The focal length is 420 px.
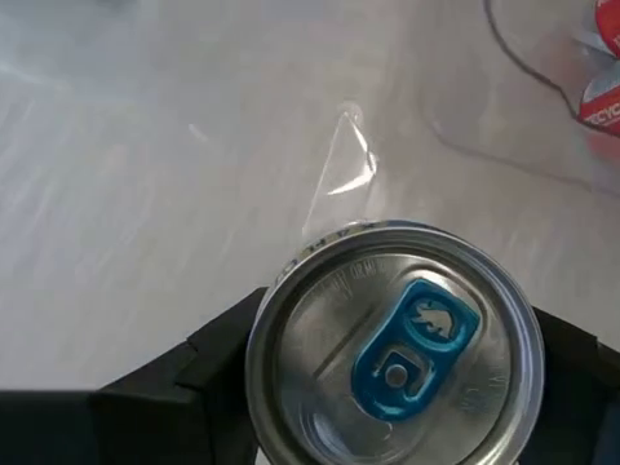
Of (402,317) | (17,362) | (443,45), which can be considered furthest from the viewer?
(443,45)

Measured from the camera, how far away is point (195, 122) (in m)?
0.240

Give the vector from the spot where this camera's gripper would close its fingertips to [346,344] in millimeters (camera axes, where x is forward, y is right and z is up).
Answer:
(-33, -13, 0)

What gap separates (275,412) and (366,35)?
9.21 inches

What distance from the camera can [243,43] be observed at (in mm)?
245

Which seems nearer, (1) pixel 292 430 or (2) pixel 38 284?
(1) pixel 292 430

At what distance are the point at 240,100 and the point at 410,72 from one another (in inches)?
4.01

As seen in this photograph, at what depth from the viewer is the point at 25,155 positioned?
0.768 feet

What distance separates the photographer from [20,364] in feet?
0.742

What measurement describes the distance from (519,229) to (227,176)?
0.176 metres

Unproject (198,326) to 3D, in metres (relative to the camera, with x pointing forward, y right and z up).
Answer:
(0.232, -0.060, -0.051)

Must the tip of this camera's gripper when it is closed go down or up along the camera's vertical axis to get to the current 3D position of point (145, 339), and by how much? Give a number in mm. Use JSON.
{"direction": "down", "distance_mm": 37}

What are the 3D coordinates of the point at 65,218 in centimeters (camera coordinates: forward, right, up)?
(23.3, -12.9, 0.7)

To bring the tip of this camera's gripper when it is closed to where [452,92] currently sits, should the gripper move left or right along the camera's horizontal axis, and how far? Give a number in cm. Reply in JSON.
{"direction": "right", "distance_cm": 6.8}

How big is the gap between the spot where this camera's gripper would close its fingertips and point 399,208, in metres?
0.142

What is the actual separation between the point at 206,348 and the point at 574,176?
261 mm

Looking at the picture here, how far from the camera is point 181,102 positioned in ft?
0.789

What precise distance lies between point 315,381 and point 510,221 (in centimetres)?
21.2

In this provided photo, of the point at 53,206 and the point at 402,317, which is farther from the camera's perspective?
the point at 53,206

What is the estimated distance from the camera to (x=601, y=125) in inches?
9.11

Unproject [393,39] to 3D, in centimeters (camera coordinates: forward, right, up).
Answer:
(25.0, 5.1, 11.7)

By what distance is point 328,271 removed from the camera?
76 mm

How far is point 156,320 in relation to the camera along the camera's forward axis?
0.231 m

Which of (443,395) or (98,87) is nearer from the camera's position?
(443,395)

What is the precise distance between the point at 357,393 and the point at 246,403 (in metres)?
0.020

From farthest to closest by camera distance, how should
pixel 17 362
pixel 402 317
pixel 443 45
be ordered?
pixel 443 45
pixel 17 362
pixel 402 317

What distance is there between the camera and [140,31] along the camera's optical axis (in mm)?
242
